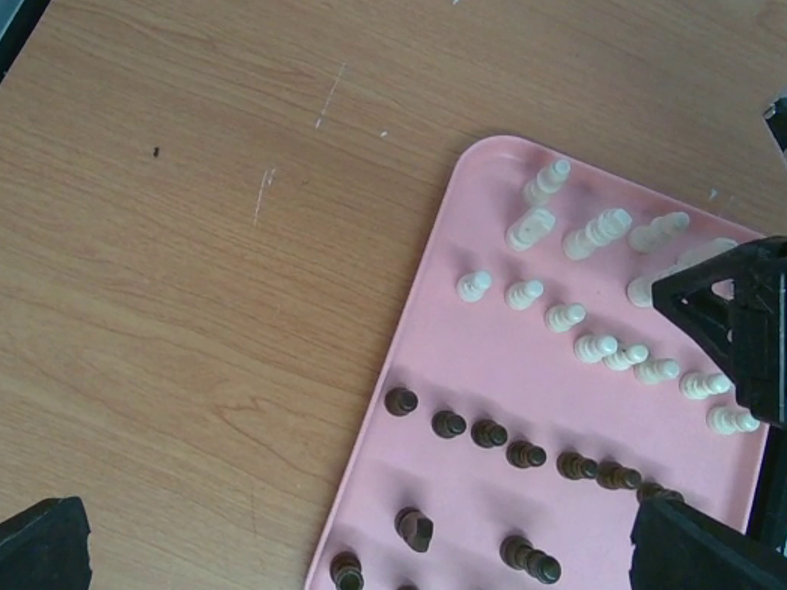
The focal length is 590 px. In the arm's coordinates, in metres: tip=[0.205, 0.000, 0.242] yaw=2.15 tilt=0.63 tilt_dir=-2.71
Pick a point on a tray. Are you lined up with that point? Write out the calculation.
Tray: pixel (399, 547)
Spot straight below the gripper: (316, 463)
Offset right in the image: about 0.044 m
Offset up in the image: about -0.044 m
Image right, in the arm's axes = (cos(yaw), sin(yaw)) = (cos(2.15), sin(2.15)) = (-0.547, 0.837)
Image up, in the arm's axes = (-sin(yaw), cos(yaw)) = (-0.837, -0.547)
Move = offset right * image right + offset up * image up = 0.044 * (-0.547, 0.837) + (-0.044) * (-0.837, -0.547) = (0.013, 0.061) m
New position = tip + move = (0.205, 0.000) + (0.013, 0.061) = (0.218, 0.061) m
Length of the move = sqrt(0.013^2 + 0.061^2) = 0.062 m
Lined up (within 0.02 m)? 0.062 >= 0.02, so no
